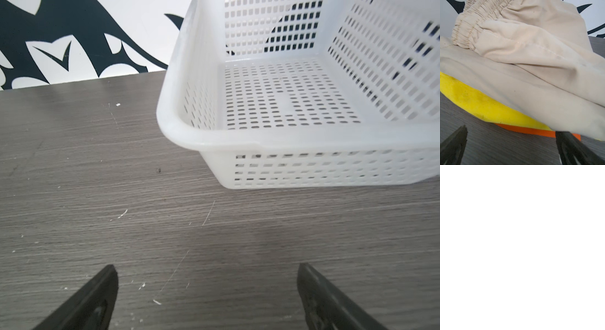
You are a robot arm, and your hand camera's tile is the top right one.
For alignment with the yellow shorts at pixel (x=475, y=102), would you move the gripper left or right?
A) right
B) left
B
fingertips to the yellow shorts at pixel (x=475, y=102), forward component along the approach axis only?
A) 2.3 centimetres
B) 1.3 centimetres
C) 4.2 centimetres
C
